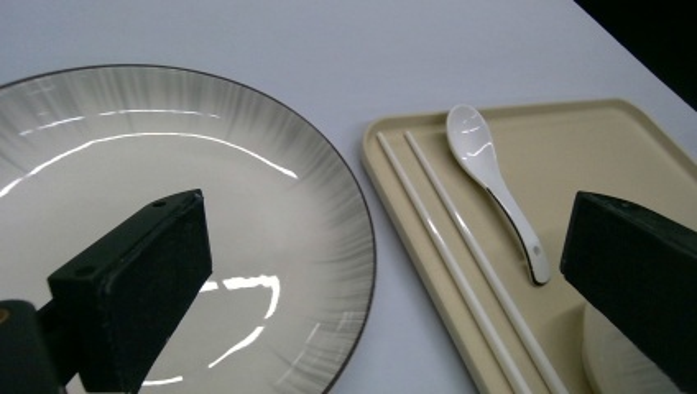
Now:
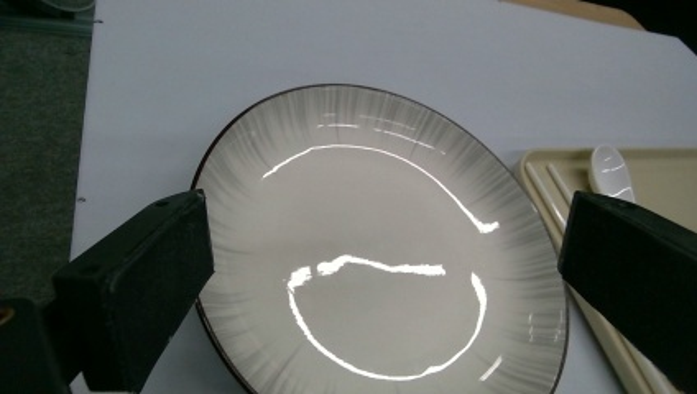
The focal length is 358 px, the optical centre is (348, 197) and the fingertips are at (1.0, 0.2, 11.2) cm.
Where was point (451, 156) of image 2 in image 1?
[273, 132]
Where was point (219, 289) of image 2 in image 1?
out of view
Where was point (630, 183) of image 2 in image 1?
[492, 142]
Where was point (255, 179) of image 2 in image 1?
[3, 186]
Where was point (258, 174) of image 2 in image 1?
[6, 180]
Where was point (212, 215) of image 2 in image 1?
out of view
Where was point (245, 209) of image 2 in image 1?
out of view
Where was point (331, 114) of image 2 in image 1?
[115, 99]
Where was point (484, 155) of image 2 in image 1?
[304, 127]
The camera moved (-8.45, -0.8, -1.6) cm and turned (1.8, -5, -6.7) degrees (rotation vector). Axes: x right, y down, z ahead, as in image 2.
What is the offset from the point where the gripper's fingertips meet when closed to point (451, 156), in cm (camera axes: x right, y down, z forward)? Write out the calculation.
In image 1: (273, 132)
Lens distortion: small
Corrected for the turn = (273, 132) rotated by (-1.8, 5, 6.7) degrees = (313, 138)
Shift in x = 313 − 451 = -138 px
Pixels from centre = 313 − 348 = -35 px
Depth = (focal length × move right − pixels from centre × move ahead) / shift = (358 × (-8.45) − (-35) × (-1.6)) / (-138) = (-3025.1 − 56) / (-138) = -3081.1 / (-138) = 22.3 cm
Right of the camera = (x − centre x) × depth / focal length = (451 − 348) × 22.3 / 358 = 6.4 cm
Down from the camera = (y − centre y) × depth / focal length = (156 − 197) × 22.3 / 358 = -2.6 cm
Offset = (right, down, depth) − fingertips = (6.4, -2.6, 22.3) − (1.0, 0.2, 11.2) = (5.4, -2.8, 11.1) cm
Between the fingers? no
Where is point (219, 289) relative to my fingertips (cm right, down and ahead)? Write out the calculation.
In image 1: out of view, so can't triangulate
Depth ≈ 13.4 cm
Right of the camera = (x − centre x) × depth / focal length = (219 − 348) × 13.4 / 358 = -4.8 cm
Down from the camera = (y − centre y) × depth / focal length = (289 − 197) × 13.4 / 358 = 3.4 cm
Offset = (right, down, depth) − fingertips = (-4.8, 3.4, 13.4) − (1.0, 0.2, 11.2) = (-5.8, 3.2, 2.2) cm
Between the fingers? no
